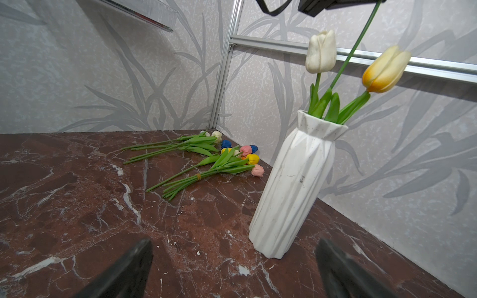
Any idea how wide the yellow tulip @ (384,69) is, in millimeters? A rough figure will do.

34 millimeters

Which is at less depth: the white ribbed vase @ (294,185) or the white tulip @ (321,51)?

the white tulip

